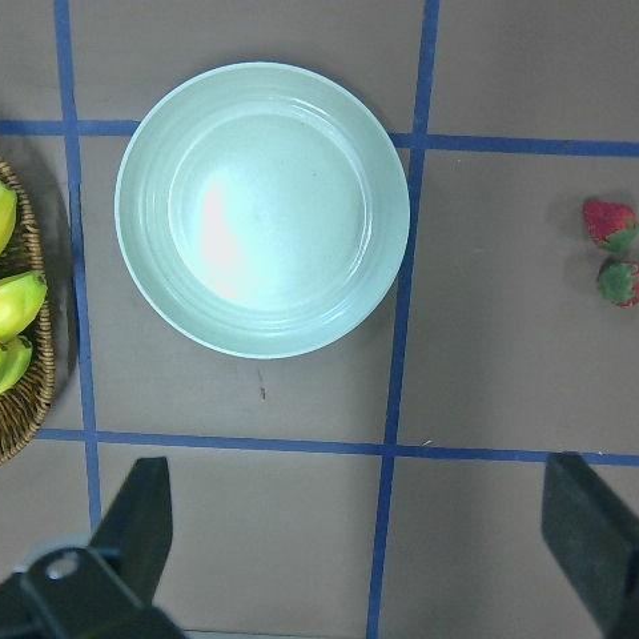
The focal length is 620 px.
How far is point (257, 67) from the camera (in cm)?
38.8
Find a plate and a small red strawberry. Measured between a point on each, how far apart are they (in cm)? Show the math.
Plate: pixel (264, 209), depth ≈ 43.3 cm
Small red strawberry: pixel (613, 220), depth ≈ 41.0 cm
Offset in the image plane ≈ 23.2 cm
Depth offset = 43.3 - 41.0 = 2.3 cm
Straight-line distance = √(offset in the image plane² + depth offset²) = √(23.2² + 2.3²) = 23.3 cm
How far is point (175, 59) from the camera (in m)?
0.411
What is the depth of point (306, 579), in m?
0.534
